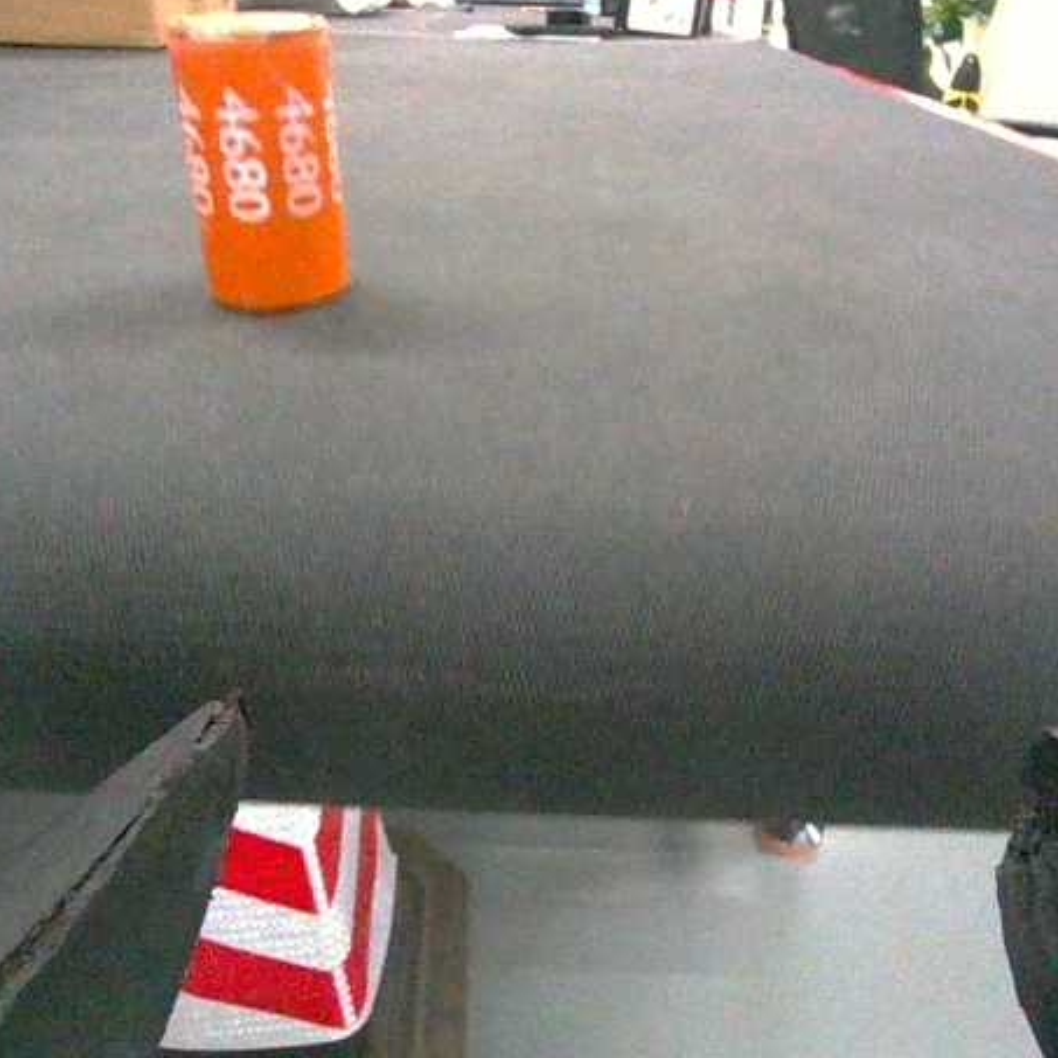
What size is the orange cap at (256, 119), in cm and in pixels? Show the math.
Actual size ≈ 8.5 cm
Edges: (246, 13), (274, 309)
Apparent size = √((274 - 246)² + (309 - 13)²) = 297 px
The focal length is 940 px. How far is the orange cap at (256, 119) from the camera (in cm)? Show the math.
Depth = focal length · actual size / apparent size = 940 · 8.5 / 297 = 26.9 cm
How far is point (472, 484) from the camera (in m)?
0.216
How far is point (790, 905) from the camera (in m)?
1.073
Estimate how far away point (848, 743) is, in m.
0.210
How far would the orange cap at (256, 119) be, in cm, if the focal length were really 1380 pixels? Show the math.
Depth = focal length · actual size / apparent size = 1380 · 8.5 / 297 = 39.5 cm
